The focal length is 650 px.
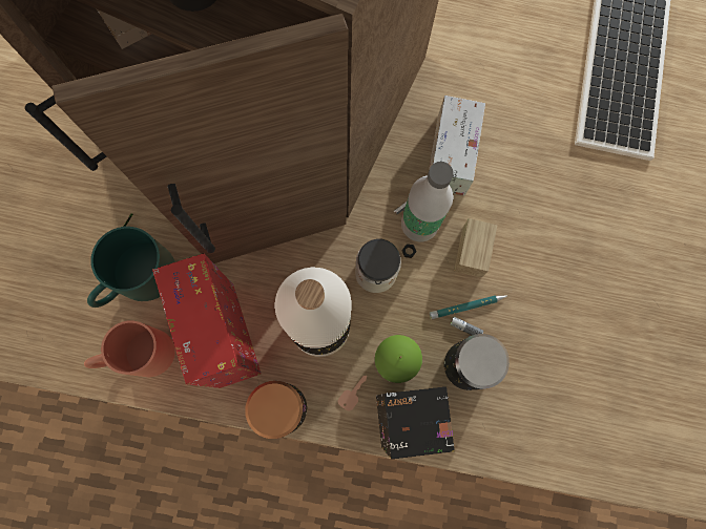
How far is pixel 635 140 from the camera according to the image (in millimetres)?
1035

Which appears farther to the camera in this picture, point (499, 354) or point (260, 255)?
point (260, 255)

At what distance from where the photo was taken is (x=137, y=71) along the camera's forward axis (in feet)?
1.551

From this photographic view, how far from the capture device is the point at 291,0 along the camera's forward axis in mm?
685

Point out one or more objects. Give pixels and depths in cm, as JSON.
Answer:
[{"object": "marker", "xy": [464, 307], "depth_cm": 98.0}, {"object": "can", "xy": [477, 362], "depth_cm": 86.5}, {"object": "bottle", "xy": [314, 311], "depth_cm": 69.9}, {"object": "box", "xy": [206, 323], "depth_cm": 77.0}]

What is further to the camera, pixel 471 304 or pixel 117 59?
pixel 471 304

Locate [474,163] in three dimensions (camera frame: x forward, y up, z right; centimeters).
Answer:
(96.4, 15.2, 18.2)

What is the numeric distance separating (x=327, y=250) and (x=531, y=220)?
327mm

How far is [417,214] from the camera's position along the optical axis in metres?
0.887

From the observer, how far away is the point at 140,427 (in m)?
1.825

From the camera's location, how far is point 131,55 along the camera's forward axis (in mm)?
862

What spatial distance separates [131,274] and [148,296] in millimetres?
56

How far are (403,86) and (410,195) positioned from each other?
195 millimetres

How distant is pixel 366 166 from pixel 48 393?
1.327 m

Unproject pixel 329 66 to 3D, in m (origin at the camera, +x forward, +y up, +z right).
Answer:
(0.528, 0.160, -0.019)

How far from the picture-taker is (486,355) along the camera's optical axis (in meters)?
0.867

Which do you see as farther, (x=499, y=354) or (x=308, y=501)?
(x=308, y=501)

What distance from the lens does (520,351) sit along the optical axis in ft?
3.211
